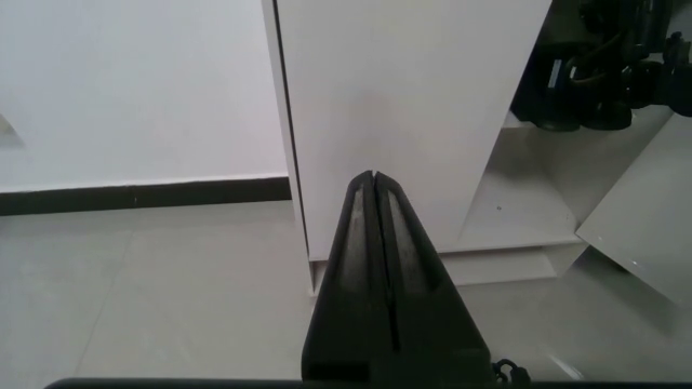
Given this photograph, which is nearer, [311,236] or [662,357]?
[311,236]

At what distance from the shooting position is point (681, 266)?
44.2 cm

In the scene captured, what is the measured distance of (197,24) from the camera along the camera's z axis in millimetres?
490

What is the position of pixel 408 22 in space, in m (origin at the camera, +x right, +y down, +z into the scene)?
(0.051, -0.140, 0.276)

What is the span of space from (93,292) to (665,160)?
86.5 centimetres

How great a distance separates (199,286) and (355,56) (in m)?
0.500

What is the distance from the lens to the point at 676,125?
0.381 meters

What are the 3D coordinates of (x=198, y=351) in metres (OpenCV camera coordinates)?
(-0.229, 0.241, 0.550)

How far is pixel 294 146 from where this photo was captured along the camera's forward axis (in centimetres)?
35.5

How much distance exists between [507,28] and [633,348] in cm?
58.7

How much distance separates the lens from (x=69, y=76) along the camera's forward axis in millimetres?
527

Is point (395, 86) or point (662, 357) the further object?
point (662, 357)

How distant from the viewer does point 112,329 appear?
57.2 cm

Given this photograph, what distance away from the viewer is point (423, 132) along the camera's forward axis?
0.357 m

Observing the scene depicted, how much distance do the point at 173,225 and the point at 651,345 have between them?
874 millimetres

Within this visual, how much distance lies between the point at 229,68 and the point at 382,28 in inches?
13.18

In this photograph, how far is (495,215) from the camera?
0.566 meters

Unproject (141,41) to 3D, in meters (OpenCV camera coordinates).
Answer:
(-0.291, -0.226, 0.501)

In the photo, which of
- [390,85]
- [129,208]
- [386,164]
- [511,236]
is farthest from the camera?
[129,208]

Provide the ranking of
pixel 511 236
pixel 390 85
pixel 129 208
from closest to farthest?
1. pixel 390 85
2. pixel 511 236
3. pixel 129 208

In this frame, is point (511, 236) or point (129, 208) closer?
point (511, 236)

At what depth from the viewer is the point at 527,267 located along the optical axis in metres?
0.643

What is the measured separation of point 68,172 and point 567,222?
878 mm
